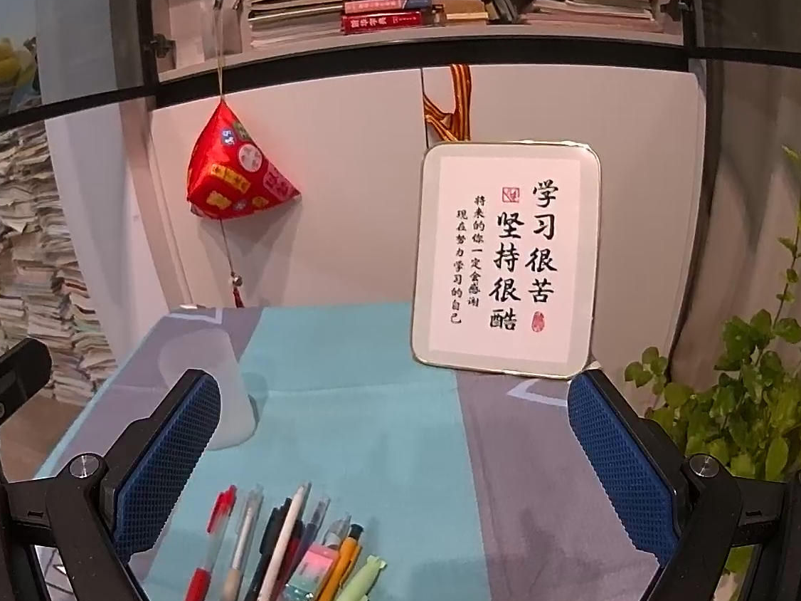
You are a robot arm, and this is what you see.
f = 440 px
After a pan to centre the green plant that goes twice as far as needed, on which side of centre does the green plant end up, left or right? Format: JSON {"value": "left"}
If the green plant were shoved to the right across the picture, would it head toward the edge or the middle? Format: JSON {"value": "the edge"}
